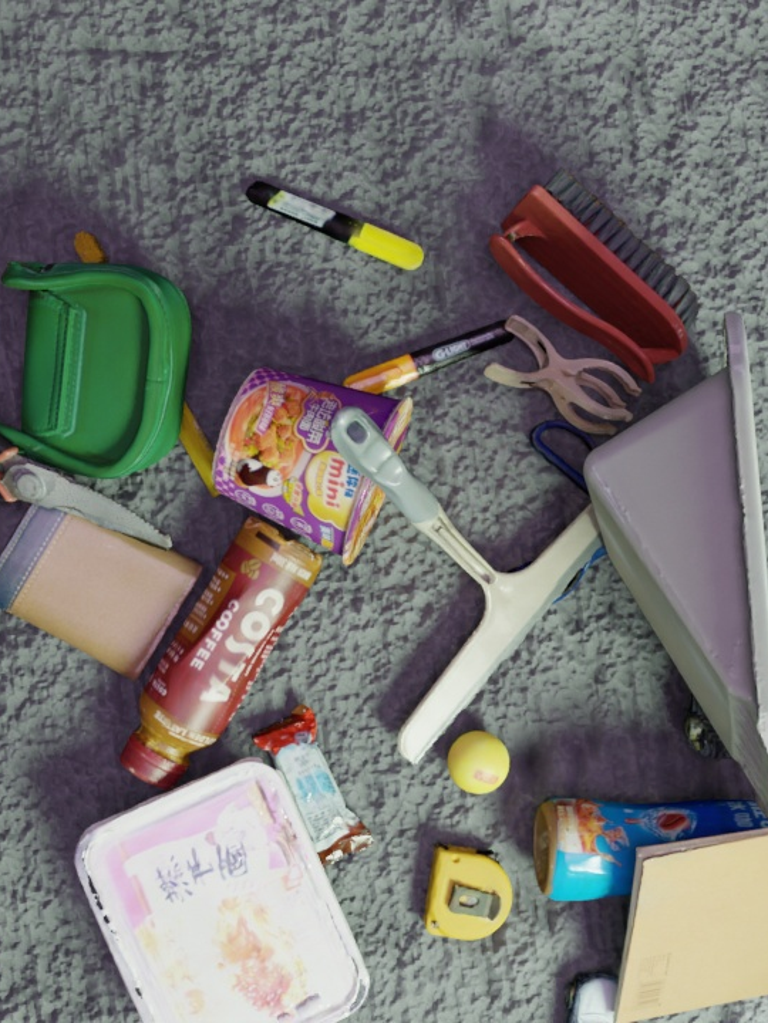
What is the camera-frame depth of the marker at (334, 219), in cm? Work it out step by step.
Edges: (246, 188), (423, 262)
True size parallel to the image plane ≈ 12.6 cm
Size in the image = sqrt((423 - 246)^2 + (262 - 188)^2) = 192 px
Focal length ≈ 1310 px
Distance from the camera = focal length * true size / size in the image = 1310 * 12.6 / 192 = 86.0 cm
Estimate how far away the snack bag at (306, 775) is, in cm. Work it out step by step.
Edges: (280, 720), (355, 853)
True size parallel to the image plane ≈ 9.9 cm
Size in the image = sqrt((355 - 280)^2 + (853 - 720)^2) = 153 px
Distance from the camera = focal length * true size / size in the image = 1310 * 9.9 / 153 = 84.8 cm
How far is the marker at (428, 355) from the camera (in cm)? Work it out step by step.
Edges: (354, 389), (509, 330)
True size parallel to the image plane ≈ 11.0 cm
Size in the image = sqrt((509 - 354)^2 + (389 - 330)^2) = 166 px
Distance from the camera = focal length * true size / size in the image = 1310 * 11.0 / 166 = 86.8 cm
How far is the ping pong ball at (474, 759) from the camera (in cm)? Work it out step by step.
Edges: (446, 761), (511, 761)
True size parallel to the image plane ≈ 4.2 cm
Size in the image = 511 - 446 = 65 px
Distance from the camera = focal length * true size / size in the image = 1310 * 4.2 / 65 = 84.6 cm
